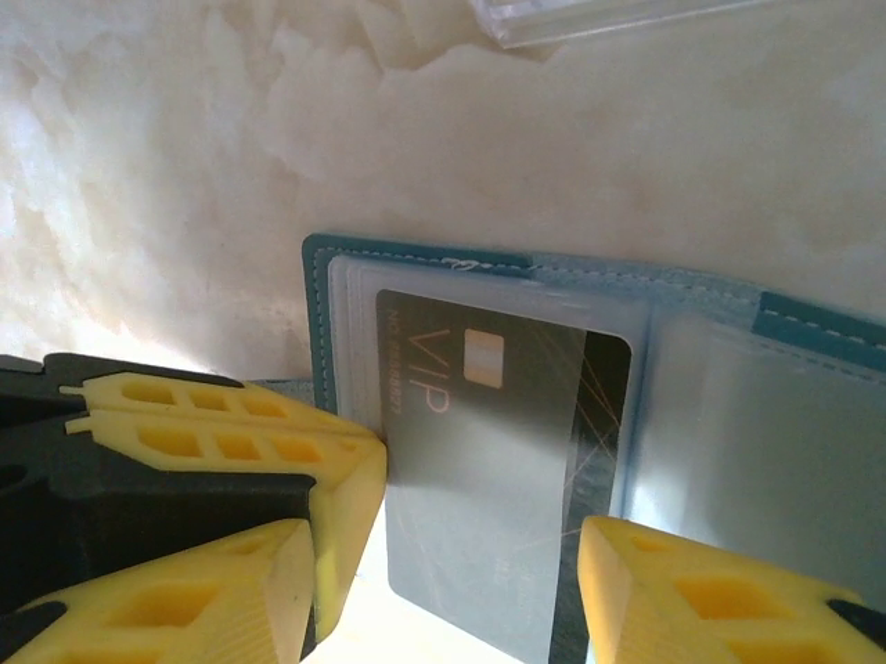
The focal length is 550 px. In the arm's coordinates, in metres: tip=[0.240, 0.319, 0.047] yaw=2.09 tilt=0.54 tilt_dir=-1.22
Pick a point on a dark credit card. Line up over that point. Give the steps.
Dark credit card: at (503, 404)
Spot straight below the gripper: (509, 466)
Offset right in the picture ~ -0.002 m
Offset up in the picture ~ 0.014 m
Picture right, in the arm's axes = (cos(yaw), sin(yaw)) = (cos(2.09), sin(2.09)) = (-0.496, 0.868)
Picture up, in the arm's axes = (-sin(yaw), cos(yaw)) = (-0.868, -0.496)
Move = offset right * picture right + offset up * picture up = -0.002 * (-0.496, 0.868) + 0.014 * (-0.868, -0.496) = (-0.011, -0.009) m
New position = tip + move = (0.240, 0.319) + (-0.011, -0.009) = (0.229, 0.310) m
Length of the move = sqrt((-0.011)**2 + (-0.009)**2) = 0.014 m
Lined up before the move (within 0.02 m)? 0.014 < 0.02, so yes
